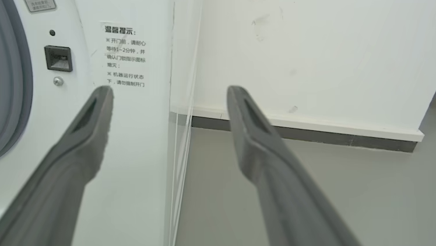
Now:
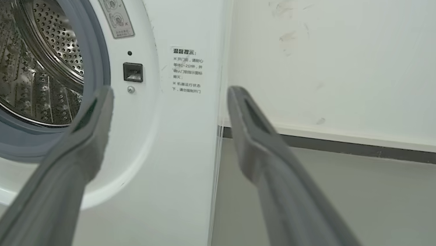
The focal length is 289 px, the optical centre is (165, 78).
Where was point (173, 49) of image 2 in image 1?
[104, 27]
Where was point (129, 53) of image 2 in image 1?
[51, 33]
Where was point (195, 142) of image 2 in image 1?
[141, 148]
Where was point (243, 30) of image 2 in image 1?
[214, 12]
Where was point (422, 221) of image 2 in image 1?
[393, 213]
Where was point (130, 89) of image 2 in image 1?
[57, 81]
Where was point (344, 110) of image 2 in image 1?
[317, 98]
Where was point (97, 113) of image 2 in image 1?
on the gripper
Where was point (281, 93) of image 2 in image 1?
[254, 81]
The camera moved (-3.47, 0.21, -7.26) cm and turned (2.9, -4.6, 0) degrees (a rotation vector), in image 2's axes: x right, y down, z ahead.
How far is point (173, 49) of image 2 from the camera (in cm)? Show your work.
In image 1: (104, 27)
Lens distortion: small
Without the rotation = (104, 27) rotated by (-2.9, 4.6, 0) degrees = (128, 43)
Shift in x = 128 - 173 = -45 px
Pixels from centre = 128 - 165 = -37 px
Depth = (focal length * move right - pixels from centre * move ahead) / shift = (289 * (-3.47) - (-37) * (-7.26)) / (-45) = (-1002.83 - 268.62) / (-45) = -1271.45 / (-45) = 28.3 cm
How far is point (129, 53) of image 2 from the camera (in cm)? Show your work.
In image 1: (51, 33)
Lens distortion: small
Without the rotation = (51, 33) rotated by (-2.9, 4.6, 0) degrees = (78, 49)
Shift in x = 78 - 129 = -51 px
Pixels from centre = 78 - 165 = -87 px
Depth = (focal length * move right - pixels from centre * move ahead) / shift = (289 * (-3.47) - (-87) * (-7.26)) / (-51) = (-1002.83 - 631.62) / (-51) = -1634.45 / (-51) = 32.0 cm
